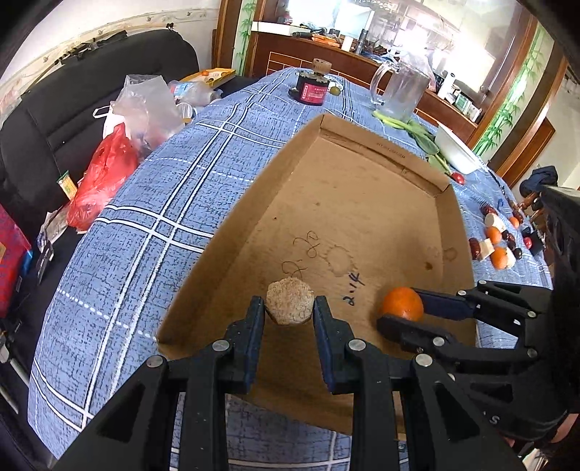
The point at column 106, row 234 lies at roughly 13 centimeters from the camera.
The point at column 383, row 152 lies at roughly 26 centimeters from the camera.
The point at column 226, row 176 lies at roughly 20 centimeters from the camera.
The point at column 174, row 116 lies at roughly 55 centimeters from the camera.
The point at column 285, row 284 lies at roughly 12 centimeters from the camera.
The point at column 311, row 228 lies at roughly 19 centimeters from the camera.
